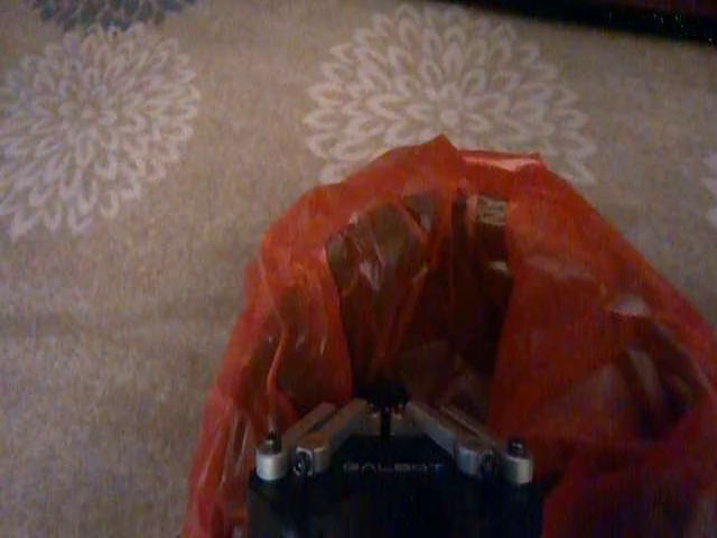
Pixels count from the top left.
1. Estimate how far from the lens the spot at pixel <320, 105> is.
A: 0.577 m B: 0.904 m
A
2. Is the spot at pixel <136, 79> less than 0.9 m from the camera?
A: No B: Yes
B
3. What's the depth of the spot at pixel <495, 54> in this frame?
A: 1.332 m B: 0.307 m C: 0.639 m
C
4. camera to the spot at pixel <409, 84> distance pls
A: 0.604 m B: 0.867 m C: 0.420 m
A
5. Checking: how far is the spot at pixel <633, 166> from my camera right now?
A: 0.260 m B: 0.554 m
B
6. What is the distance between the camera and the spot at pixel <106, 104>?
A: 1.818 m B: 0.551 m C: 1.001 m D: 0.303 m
B
